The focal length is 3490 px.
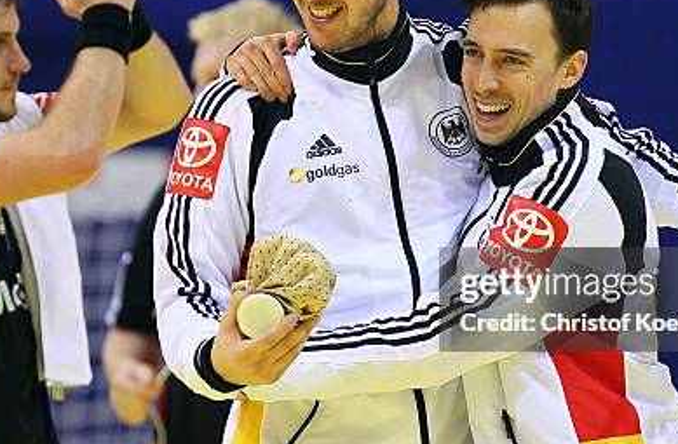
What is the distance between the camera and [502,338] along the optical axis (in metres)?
7.31

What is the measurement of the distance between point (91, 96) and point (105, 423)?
25.9 ft

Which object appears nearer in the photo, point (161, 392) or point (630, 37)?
point (161, 392)

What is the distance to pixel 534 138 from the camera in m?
7.61

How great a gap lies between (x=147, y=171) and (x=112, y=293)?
0.77m

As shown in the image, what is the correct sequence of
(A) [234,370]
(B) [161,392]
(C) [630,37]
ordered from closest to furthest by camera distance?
(A) [234,370], (B) [161,392], (C) [630,37]

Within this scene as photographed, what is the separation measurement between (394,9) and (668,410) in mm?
1123

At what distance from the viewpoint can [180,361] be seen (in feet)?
23.5

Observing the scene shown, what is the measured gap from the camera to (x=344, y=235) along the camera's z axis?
756 cm

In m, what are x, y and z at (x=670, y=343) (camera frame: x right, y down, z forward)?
(1.01, 0.37, 10.64)

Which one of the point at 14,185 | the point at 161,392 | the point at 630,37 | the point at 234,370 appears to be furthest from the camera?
the point at 630,37

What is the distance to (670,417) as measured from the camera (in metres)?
7.55

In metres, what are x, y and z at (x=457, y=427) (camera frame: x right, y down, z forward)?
(0.26, 0.45, 7.65)

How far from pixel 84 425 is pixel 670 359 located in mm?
3697

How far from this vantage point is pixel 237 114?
25.3ft

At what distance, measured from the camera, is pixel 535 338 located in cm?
741

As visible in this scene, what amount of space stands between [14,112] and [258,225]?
1756mm

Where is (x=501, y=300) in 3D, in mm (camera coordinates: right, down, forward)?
(340, 164, 7326)

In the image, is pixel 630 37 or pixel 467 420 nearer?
pixel 467 420

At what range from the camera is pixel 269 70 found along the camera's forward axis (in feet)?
25.6

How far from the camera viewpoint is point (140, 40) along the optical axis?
9.47m

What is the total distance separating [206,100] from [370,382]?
36.1 inches

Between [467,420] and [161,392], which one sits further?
[161,392]
